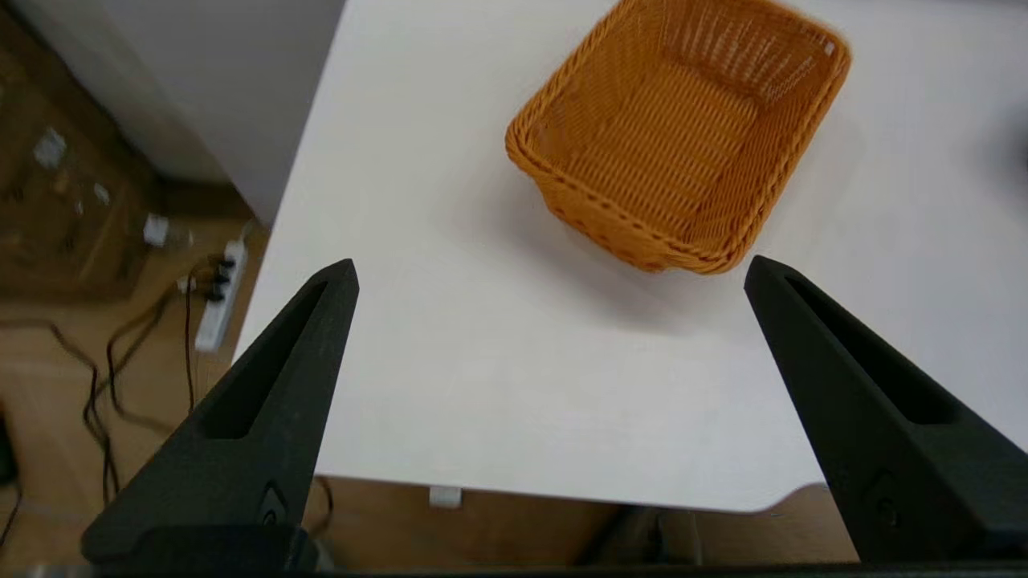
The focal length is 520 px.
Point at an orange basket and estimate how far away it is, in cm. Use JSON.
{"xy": [662, 133], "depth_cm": 48.8}
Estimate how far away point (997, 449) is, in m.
0.07
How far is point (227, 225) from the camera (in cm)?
116.6
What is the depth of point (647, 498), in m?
0.37
